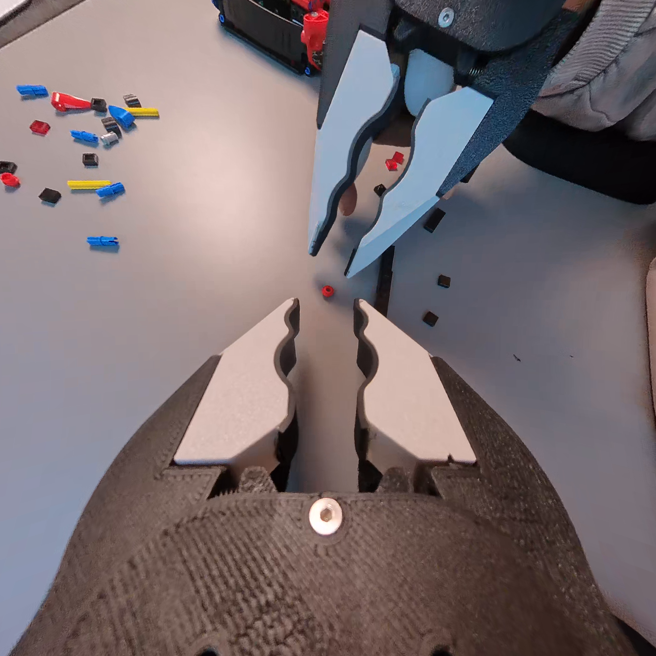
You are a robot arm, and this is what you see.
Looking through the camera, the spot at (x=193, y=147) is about 8.1 in away.
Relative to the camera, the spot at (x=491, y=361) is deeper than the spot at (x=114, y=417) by 1.9 in.
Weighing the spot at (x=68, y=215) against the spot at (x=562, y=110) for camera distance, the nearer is the spot at (x=68, y=215).
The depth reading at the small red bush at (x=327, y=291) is 7.2 in.
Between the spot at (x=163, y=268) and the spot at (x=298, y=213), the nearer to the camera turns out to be the spot at (x=163, y=268).
